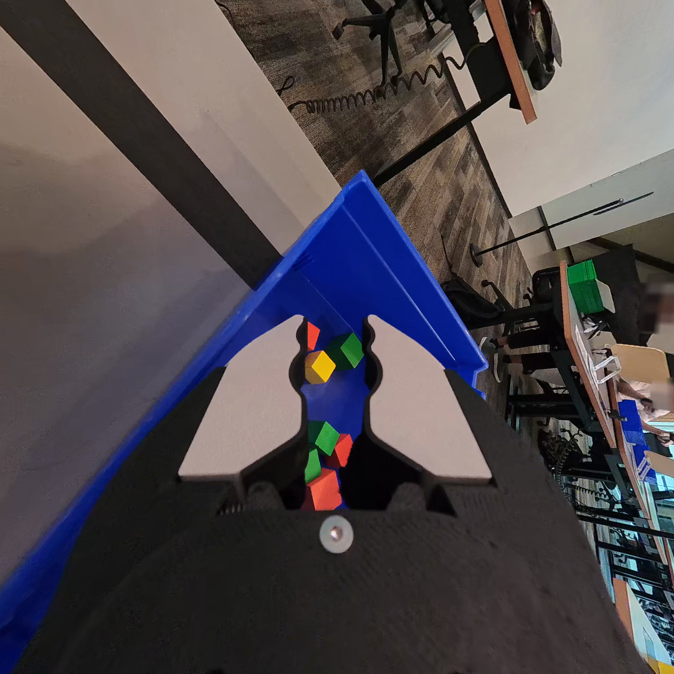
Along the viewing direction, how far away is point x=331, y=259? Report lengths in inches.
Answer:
I'd estimate 9.6 inches.
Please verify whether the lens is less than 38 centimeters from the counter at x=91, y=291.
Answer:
Yes
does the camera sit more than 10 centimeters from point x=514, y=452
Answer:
No
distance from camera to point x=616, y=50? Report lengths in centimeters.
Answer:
Estimated at 261.5 centimeters.
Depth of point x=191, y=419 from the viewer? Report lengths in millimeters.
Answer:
Approximately 75 millimeters.
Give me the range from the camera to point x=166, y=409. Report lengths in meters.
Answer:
The depth is 0.092 meters.
